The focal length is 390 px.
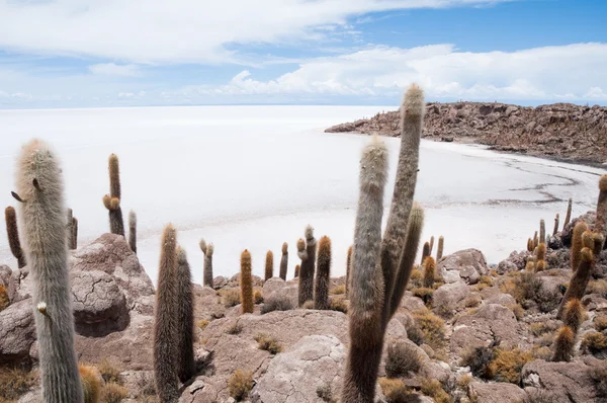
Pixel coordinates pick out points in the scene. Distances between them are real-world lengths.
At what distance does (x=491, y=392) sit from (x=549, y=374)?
0.97 m

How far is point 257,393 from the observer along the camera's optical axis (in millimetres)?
4859

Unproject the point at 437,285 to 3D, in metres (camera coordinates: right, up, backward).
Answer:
(4.40, -2.74, -12.84)

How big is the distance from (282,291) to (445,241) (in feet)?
49.4

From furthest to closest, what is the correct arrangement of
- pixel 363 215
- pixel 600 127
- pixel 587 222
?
pixel 600 127 > pixel 587 222 > pixel 363 215

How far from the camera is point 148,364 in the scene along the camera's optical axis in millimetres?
6461

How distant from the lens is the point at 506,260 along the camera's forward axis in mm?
16859

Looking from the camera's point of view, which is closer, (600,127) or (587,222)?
(587,222)

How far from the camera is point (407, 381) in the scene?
564cm

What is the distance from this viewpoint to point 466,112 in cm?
7681

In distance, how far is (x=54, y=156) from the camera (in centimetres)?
316

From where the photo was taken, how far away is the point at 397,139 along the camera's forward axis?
62969mm

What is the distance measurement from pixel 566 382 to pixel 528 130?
6740 centimetres

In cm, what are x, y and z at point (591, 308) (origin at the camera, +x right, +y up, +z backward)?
(668, -248, -909)

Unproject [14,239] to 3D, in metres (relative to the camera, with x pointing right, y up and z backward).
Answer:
(-7.76, -1.02, -10.51)

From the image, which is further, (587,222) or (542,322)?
(587,222)

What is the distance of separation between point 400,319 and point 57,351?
20.7 ft

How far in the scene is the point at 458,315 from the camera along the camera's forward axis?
32.4 ft

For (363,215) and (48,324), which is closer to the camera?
(48,324)

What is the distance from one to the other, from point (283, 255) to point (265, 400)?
10189 mm

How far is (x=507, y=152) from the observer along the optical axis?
55719 mm

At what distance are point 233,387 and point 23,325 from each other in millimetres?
3491

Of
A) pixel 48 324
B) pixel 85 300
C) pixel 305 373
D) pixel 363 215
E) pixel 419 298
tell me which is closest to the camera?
pixel 48 324
